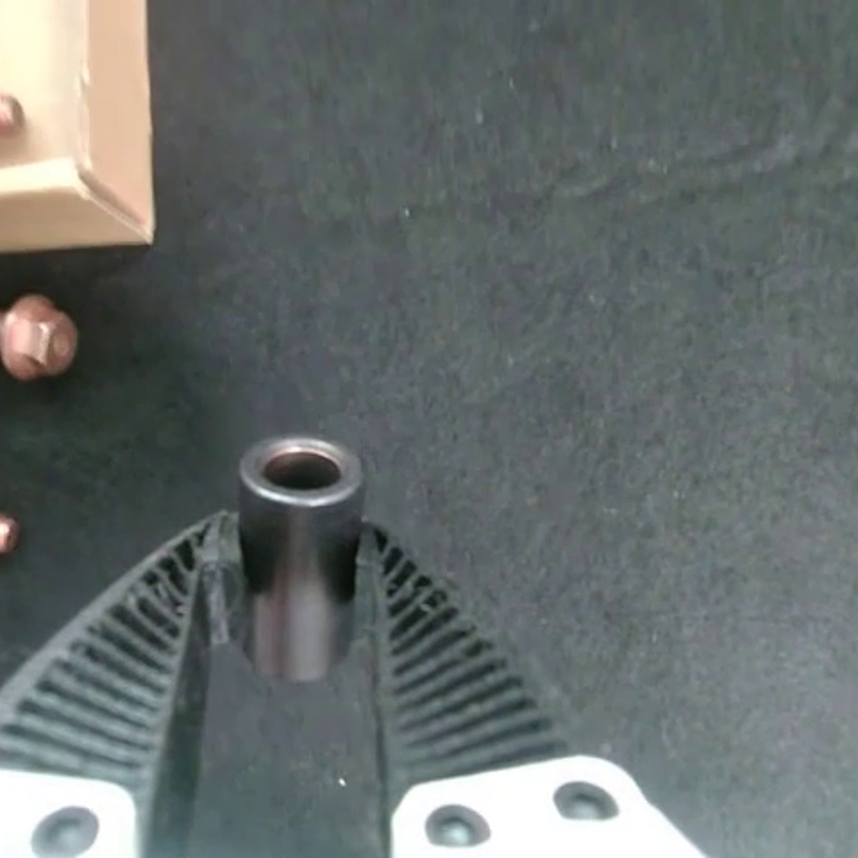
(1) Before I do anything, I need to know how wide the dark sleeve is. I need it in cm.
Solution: 1.7
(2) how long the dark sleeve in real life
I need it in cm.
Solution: 4.2
